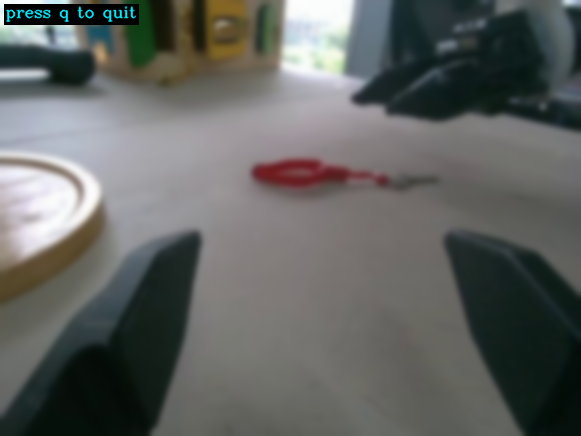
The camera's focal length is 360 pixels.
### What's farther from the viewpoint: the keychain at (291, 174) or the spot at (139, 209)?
The keychain at (291, 174).

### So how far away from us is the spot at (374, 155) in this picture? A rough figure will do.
308 millimetres.

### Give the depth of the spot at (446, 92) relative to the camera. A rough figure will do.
223 millimetres.

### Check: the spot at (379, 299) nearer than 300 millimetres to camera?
Yes.

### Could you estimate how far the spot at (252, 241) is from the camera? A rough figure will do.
179 millimetres.

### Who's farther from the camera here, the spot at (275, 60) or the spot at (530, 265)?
The spot at (275, 60).

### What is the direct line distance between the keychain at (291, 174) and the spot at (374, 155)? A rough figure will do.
95 millimetres.

